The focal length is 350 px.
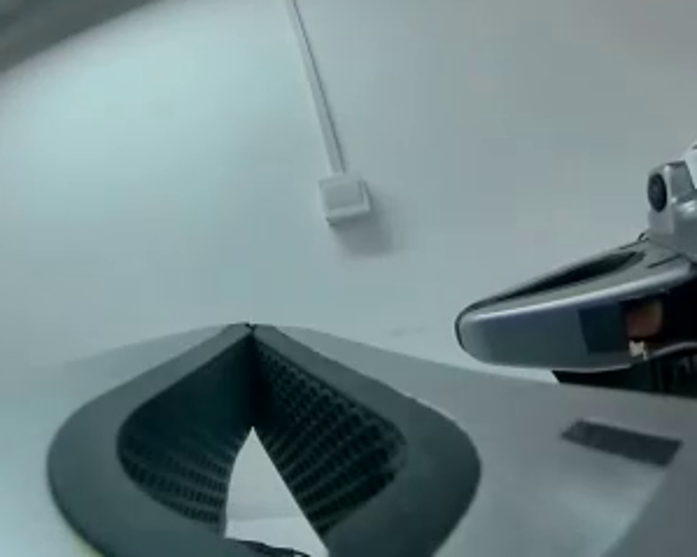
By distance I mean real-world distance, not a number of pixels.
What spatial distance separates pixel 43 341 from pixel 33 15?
4.393 feet

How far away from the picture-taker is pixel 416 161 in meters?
0.693

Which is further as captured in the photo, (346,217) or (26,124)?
(26,124)

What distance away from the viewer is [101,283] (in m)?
0.690

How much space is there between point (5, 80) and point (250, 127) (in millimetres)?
1086

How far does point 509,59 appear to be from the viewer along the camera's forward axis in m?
0.704

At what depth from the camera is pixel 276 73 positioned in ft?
2.356

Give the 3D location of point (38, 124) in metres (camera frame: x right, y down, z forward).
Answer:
(-0.942, -0.412, 0.732)

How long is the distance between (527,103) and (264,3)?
729 millimetres

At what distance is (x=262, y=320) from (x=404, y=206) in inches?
13.71

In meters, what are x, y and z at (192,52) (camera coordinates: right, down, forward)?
(-0.404, -0.591, 0.734)

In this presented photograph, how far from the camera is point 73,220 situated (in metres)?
0.705

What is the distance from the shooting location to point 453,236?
680 mm

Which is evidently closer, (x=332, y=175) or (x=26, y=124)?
(x=332, y=175)

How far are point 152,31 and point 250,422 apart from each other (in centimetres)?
112.3

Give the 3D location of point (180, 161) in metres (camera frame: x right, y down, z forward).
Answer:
(-0.380, -0.253, 0.708)

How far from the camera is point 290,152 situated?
0.701 m

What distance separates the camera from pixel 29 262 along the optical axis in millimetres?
697

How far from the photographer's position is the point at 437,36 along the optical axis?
0.717 m

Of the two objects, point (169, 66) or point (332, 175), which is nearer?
point (332, 175)

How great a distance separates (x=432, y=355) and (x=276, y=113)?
23.09 inches
